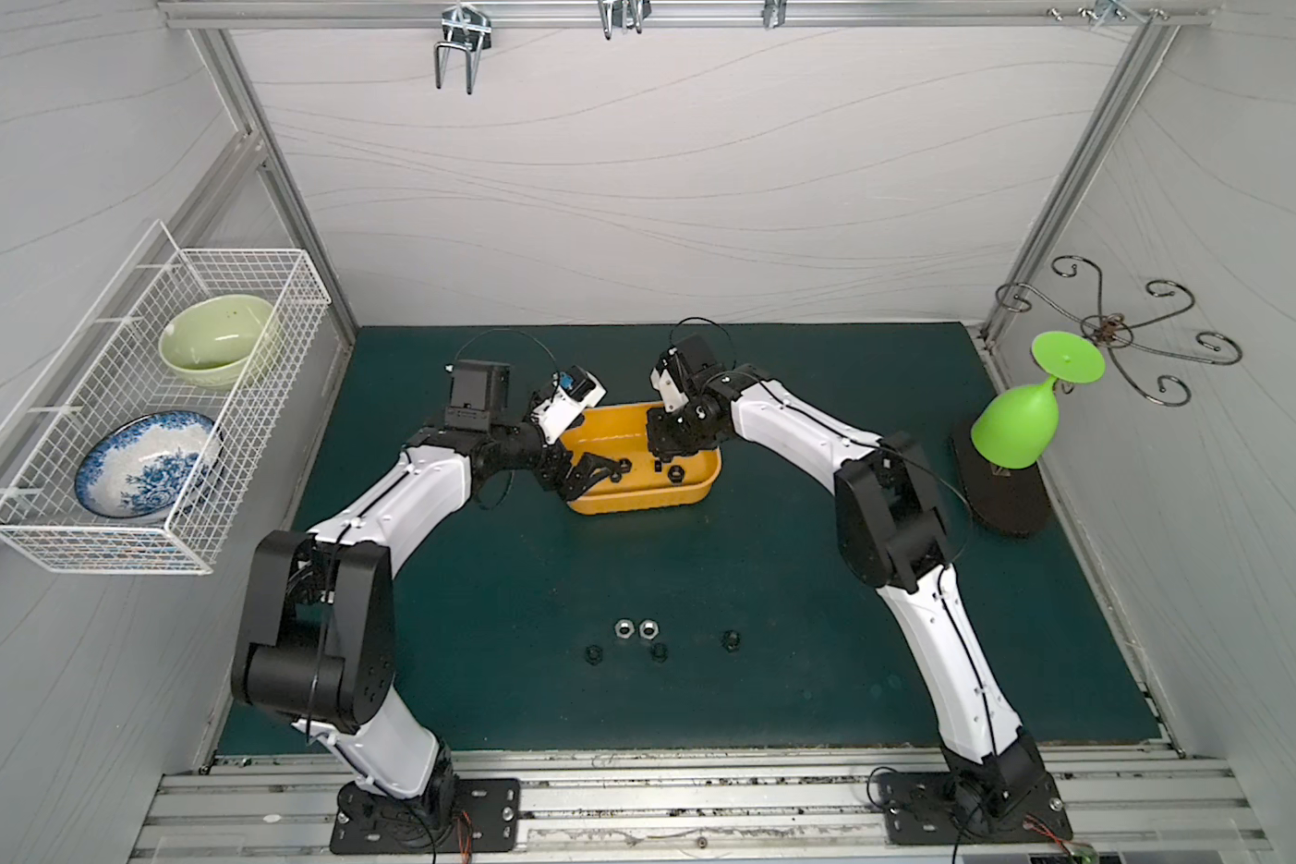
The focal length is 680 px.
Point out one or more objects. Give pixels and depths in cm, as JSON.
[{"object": "white wire basket", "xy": [145, 440], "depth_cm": 64.9}, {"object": "metal double hook", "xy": [465, 27], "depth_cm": 79.7}, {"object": "black cylinder stand", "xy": [1026, 500], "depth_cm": 99.8}, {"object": "aluminium top rail", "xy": [1034, 6], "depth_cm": 81.1}, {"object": "green ceramic bowl", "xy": [208, 342], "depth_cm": 73.2}, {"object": "small metal hook", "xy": [773, 13], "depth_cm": 79.1}]
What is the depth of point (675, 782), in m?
0.785
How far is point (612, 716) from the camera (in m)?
0.824
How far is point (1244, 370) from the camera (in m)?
0.754
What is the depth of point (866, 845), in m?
0.742
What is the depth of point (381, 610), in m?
0.477
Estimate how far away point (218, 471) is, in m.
0.616
